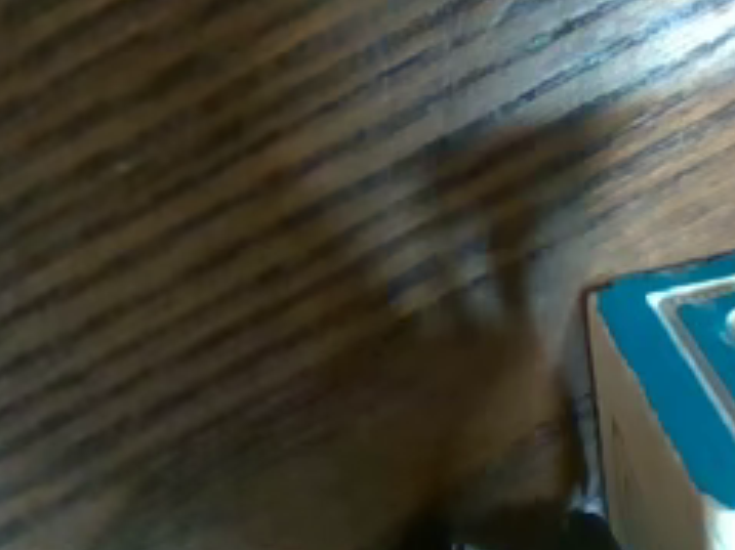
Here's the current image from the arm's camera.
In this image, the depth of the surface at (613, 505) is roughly 3.5 in.
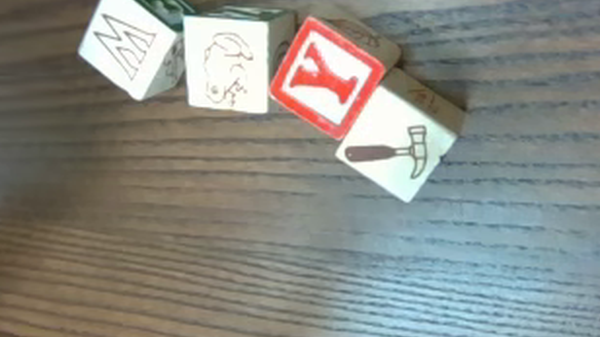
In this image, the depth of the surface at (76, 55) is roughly 10.6 in.
